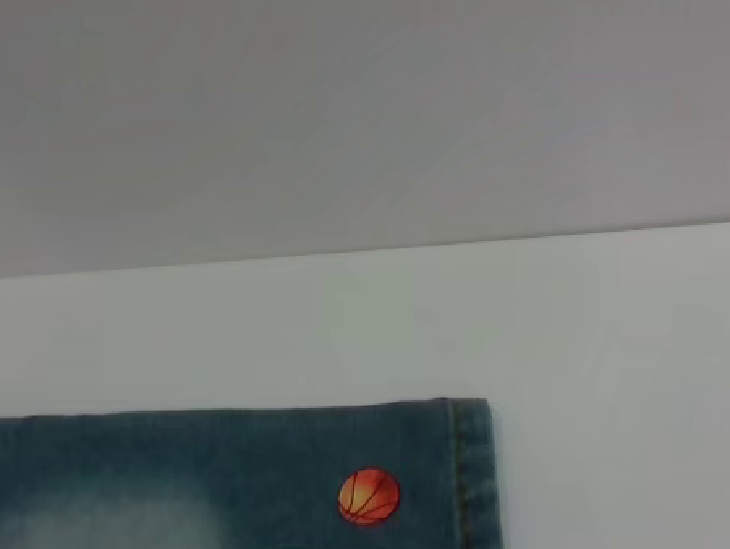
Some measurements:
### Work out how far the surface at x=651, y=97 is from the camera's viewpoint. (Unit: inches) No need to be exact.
17

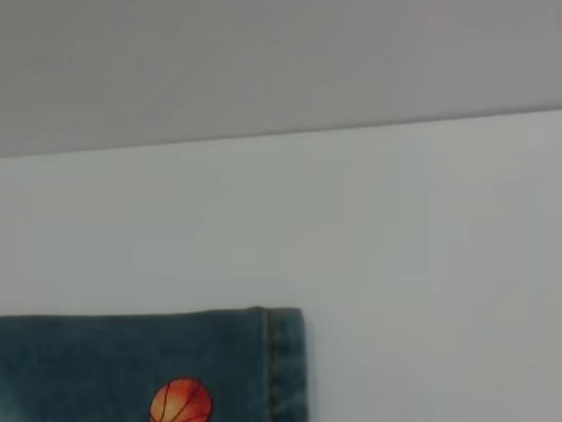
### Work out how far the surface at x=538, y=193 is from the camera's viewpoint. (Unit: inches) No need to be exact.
17

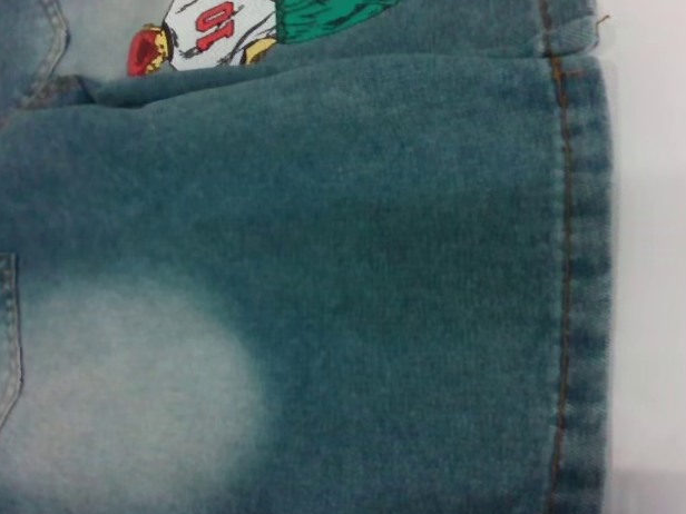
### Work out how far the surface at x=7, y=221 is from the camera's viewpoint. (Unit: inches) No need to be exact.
12

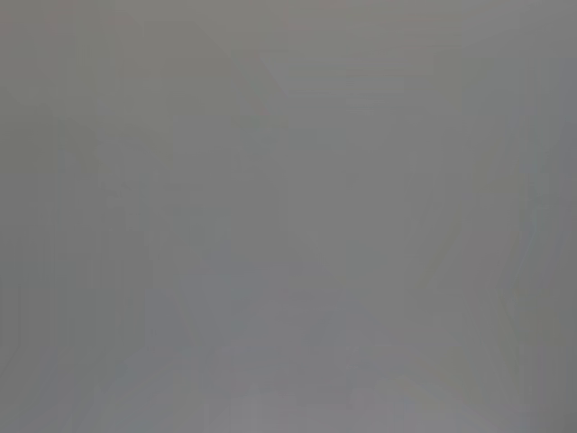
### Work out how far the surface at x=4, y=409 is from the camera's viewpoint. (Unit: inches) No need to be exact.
15

